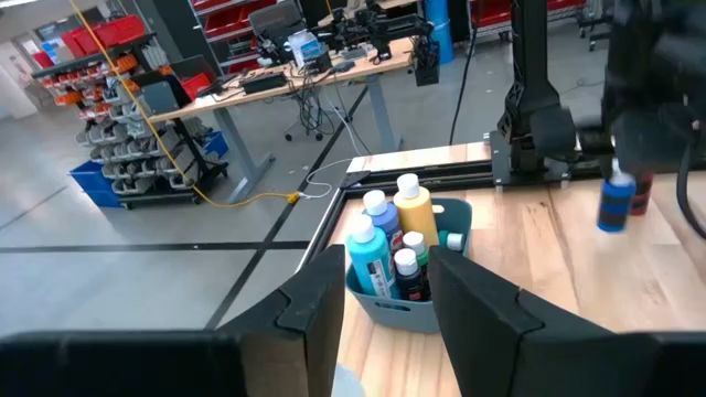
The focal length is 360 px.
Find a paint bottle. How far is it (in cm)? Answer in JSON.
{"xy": [413, 197], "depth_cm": 46.4}
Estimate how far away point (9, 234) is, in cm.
345.6
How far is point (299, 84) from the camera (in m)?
2.035
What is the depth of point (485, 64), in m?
3.838
